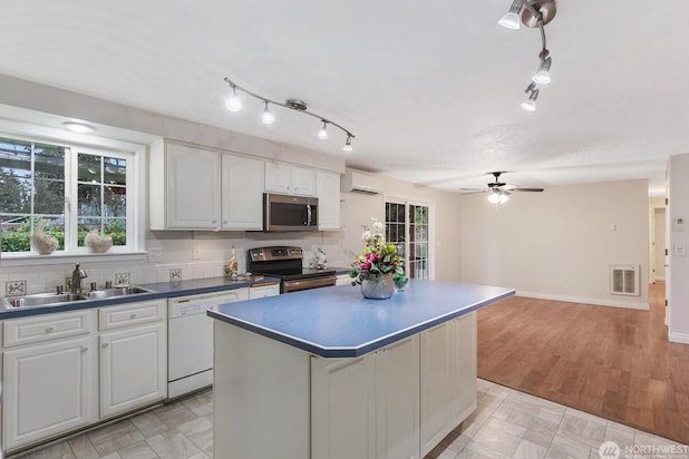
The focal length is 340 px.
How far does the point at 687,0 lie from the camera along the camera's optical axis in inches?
57.5

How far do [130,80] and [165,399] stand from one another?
232cm

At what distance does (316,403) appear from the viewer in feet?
4.74

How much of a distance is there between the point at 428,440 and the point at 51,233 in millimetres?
3116

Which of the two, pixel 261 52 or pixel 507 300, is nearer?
pixel 261 52

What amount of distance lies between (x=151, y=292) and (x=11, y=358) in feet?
2.64

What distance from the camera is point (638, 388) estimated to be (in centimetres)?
290

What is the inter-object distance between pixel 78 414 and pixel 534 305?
6371 mm

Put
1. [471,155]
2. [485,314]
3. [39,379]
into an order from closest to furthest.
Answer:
[39,379] < [471,155] < [485,314]

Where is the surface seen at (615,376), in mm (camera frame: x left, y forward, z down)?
(-2501, 3145, 1350)

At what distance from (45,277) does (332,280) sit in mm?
2492

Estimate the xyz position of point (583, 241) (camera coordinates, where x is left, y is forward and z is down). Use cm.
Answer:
(-444, 635, 22)

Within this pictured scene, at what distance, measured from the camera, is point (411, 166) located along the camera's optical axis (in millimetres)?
4876

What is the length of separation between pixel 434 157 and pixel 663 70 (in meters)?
2.40

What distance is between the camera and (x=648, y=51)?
6.07 ft

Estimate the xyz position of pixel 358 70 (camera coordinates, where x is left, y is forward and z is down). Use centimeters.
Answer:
(-9, 208, -97)

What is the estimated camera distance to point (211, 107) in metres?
2.68

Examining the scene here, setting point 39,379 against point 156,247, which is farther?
point 156,247

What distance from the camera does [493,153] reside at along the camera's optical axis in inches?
159

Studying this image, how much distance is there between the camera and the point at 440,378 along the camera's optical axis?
209cm

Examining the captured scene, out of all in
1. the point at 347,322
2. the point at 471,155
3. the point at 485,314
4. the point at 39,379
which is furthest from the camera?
the point at 485,314

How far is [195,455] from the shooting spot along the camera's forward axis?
2090mm

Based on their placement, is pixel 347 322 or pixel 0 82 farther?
pixel 0 82
